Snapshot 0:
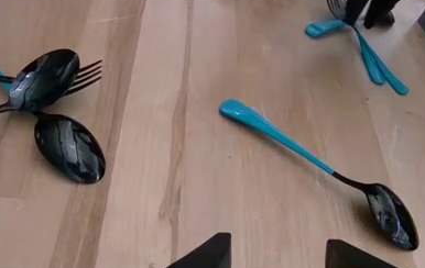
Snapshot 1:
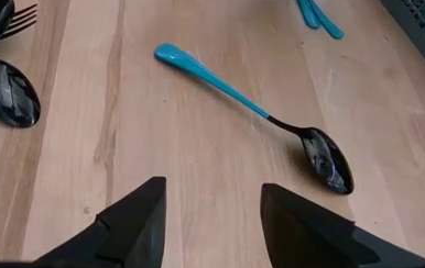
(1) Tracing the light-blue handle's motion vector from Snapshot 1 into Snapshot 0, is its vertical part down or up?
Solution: down
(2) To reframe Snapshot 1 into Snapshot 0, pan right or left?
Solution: left
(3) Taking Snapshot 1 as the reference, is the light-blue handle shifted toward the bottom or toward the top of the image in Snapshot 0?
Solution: toward the bottom
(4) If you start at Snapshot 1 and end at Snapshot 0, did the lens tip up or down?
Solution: up
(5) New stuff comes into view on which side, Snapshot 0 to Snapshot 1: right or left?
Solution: right
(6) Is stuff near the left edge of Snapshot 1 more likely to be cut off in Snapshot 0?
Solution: no
